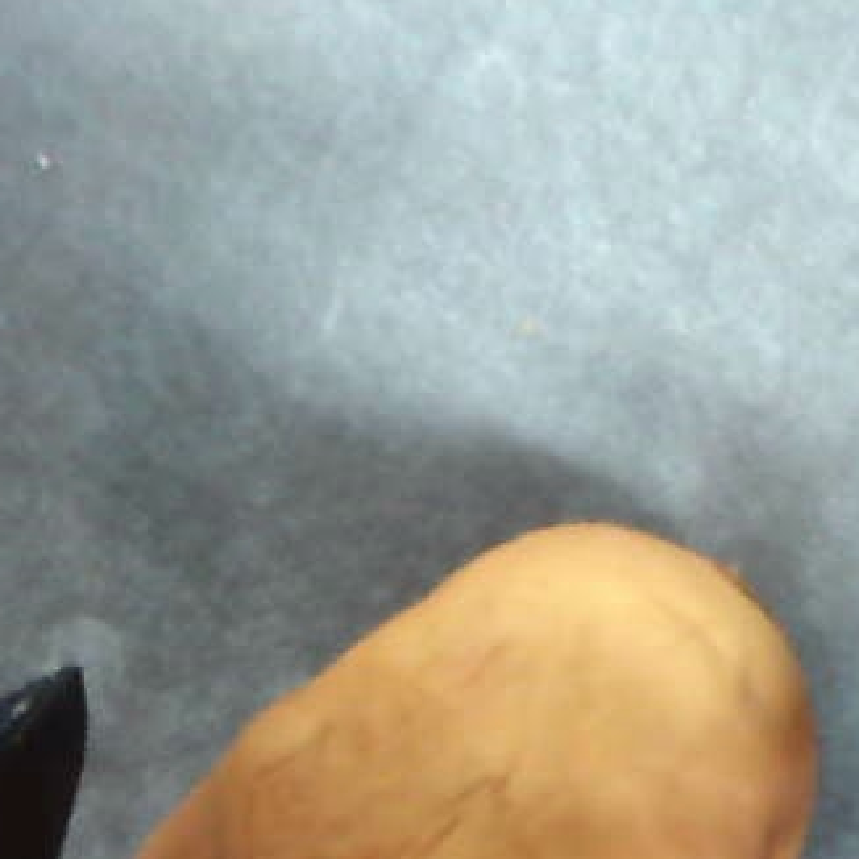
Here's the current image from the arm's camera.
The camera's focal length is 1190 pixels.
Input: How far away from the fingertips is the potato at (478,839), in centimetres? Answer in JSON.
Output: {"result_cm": 2.0}
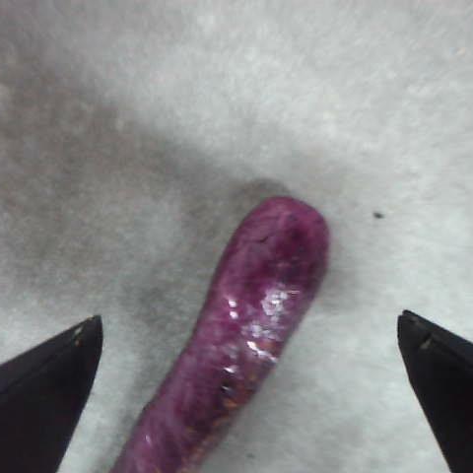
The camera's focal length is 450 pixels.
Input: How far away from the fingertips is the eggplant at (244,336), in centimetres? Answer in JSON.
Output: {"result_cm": 3.0}
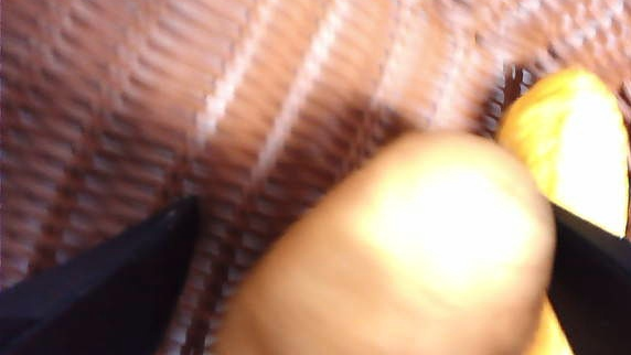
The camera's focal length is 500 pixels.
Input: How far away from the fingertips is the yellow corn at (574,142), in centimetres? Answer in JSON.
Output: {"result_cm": 6.1}
